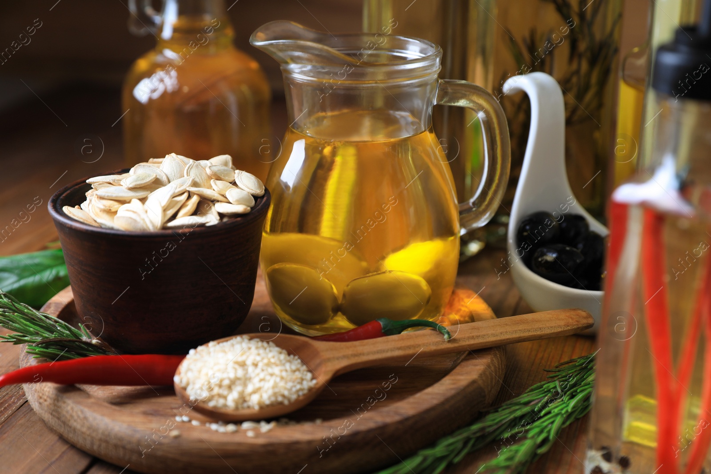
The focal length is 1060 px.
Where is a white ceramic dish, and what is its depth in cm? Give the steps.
Pixel: (546, 194)
Edge pixels: (535, 72), (586, 332)
Span in pixels = sqrt((586 - 535)^2 + (332 - 72)^2) = 265 px
Physical span ≈ 15.2 cm
Distance from the camera = focal length * physical span / span in pixels = 1060 * 15.2 / 265 = 60.8 cm
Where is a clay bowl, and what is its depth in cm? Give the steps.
Pixel: (159, 277)
Edge pixels: (67, 268), (253, 285)
Span in pixels = sqrt((253 - 67)^2 + (285 - 268)^2) = 187 px
Physical span ≈ 8.8 cm
Distance from the camera = focal length * physical span / span in pixels = 1060 * 8.8 / 187 = 49.9 cm
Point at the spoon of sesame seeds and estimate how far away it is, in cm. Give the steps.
Pixel: (316, 363)
Edge pixels: (176, 388), (592, 317)
Span in pixels = sqrt((592 - 176)^2 + (388 - 317)^2) = 422 px
Physical span ≈ 19.3 cm
Distance from the camera = focal length * physical span / span in pixels = 1060 * 19.3 / 422 = 48.5 cm
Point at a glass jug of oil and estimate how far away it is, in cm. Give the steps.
Pixel: (368, 179)
Edge pixels: (363, 322), (372, 34)
Span in pixels = sqrt((372 - 363)^2 + (322 - 34)^2) = 288 px
Physical span ≈ 14.4 cm
Distance from the camera = focal length * physical span / span in pixels = 1060 * 14.4 / 288 = 53.0 cm
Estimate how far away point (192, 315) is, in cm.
50.6
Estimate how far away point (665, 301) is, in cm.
41.0
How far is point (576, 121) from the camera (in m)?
0.649
